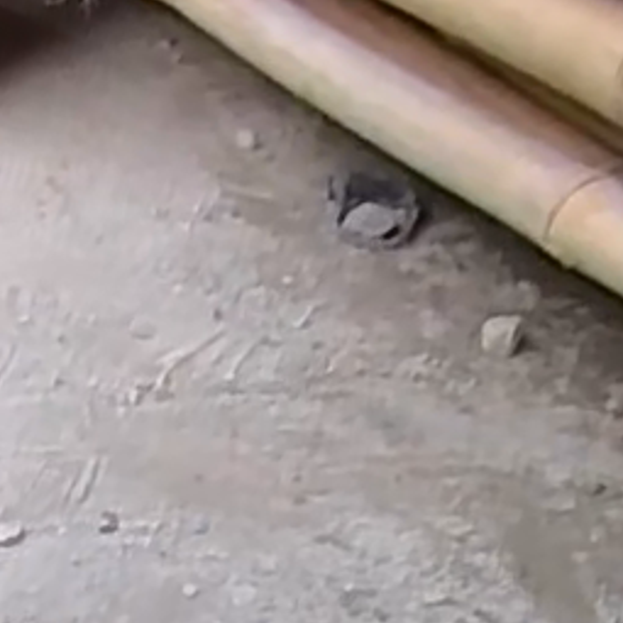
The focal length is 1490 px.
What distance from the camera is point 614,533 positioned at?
0.807 m

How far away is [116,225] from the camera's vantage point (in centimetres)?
106.6

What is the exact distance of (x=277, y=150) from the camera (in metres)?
1.182

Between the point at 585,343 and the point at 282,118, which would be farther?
the point at 282,118

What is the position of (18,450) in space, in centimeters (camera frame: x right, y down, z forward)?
(-16.9, 8.0, 86.0)

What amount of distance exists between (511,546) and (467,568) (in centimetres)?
3.0

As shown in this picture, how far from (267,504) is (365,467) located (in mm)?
65

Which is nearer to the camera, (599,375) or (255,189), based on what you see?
(599,375)

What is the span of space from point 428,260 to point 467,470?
22.9cm

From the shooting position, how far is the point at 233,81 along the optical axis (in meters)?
1.279

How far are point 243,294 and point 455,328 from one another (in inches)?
5.70

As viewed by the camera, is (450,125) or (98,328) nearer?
(450,125)

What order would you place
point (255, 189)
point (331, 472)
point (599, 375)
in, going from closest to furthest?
point (331, 472) → point (599, 375) → point (255, 189)

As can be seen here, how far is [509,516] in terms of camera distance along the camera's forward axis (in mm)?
811

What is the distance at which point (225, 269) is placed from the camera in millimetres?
1025

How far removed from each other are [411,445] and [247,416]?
3.98 inches

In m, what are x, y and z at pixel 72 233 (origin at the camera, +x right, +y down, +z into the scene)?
(-0.170, -0.056, 1.057)

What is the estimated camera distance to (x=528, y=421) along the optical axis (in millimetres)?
907

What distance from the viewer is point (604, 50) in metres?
0.703

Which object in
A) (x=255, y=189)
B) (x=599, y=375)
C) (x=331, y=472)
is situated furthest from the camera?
(x=255, y=189)

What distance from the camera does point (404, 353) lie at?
0.952 metres

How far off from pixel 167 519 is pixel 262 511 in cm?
5.3

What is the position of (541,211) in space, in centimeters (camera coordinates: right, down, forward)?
(12.0, -5.3, 77.9)
